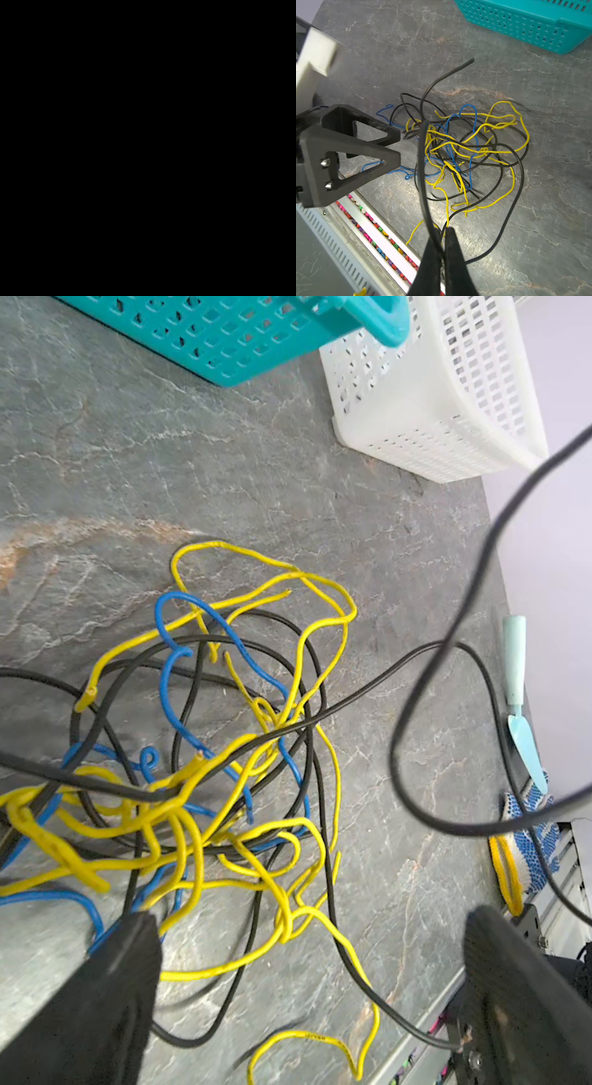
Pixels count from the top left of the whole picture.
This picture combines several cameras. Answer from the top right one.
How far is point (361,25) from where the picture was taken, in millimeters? Depth: 402 millimeters.
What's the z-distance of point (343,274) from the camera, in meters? The camera is 0.337 meters from point (343,274).
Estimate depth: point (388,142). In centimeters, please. About 23.0 centimeters.
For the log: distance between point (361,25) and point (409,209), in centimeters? Looks like 42.9 centimeters.
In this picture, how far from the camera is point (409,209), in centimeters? Its depth is about 31.1 centimeters.
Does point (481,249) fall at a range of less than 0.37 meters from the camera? yes
